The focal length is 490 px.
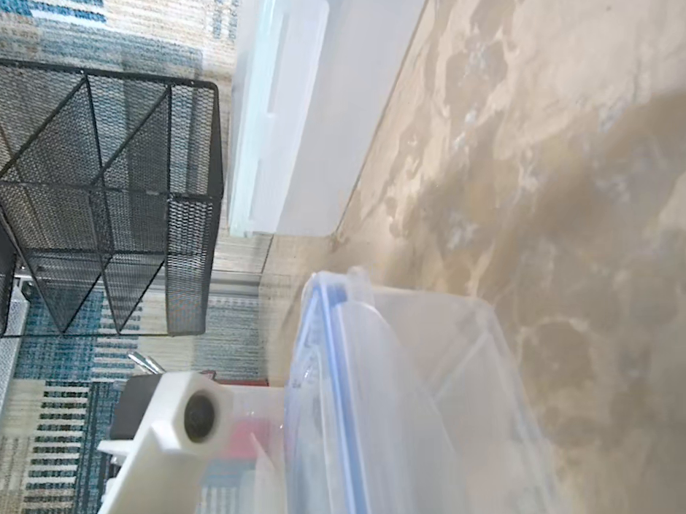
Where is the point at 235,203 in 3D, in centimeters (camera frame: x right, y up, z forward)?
(-6.5, 2.9, 29.5)

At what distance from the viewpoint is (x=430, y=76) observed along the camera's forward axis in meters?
0.22

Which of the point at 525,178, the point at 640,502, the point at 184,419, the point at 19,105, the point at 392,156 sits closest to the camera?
the point at 640,502

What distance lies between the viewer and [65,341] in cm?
73.2

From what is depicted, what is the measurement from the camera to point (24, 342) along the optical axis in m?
0.71

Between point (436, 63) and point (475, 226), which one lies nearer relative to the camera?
point (475, 226)

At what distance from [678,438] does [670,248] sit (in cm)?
3.6

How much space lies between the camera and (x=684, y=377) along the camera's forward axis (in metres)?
0.10

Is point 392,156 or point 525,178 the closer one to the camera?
point 525,178

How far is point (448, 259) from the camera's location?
19.4 cm

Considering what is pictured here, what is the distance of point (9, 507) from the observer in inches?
24.32

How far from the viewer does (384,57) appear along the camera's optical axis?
242mm

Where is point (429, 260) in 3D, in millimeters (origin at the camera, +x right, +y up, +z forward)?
(36, -2, 209)

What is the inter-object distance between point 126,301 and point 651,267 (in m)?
0.76

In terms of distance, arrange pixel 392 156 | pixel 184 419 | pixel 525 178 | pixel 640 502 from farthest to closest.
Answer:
pixel 392 156
pixel 184 419
pixel 525 178
pixel 640 502

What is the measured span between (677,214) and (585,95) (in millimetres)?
41

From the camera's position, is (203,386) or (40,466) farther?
(40,466)

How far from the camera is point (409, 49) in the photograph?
24.5 cm

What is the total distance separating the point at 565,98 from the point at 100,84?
1.410 feet

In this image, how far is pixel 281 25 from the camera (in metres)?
0.21

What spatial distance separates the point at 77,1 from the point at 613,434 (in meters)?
0.48

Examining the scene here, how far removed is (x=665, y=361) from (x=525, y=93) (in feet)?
0.28

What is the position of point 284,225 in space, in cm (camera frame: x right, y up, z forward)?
(-3.8, 1.8, 31.2)
